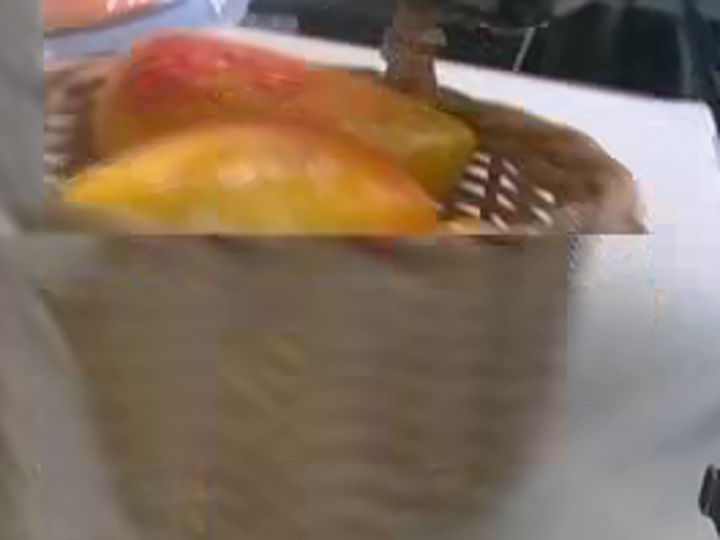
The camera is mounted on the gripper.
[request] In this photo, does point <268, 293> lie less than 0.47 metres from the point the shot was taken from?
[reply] yes
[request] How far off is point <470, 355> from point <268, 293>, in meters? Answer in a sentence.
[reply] The direct distance between point <268, 293> and point <470, 355> works out to 0.058 metres.
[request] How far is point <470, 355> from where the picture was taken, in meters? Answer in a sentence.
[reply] The range from the camera to point <470, 355> is 0.252 metres.
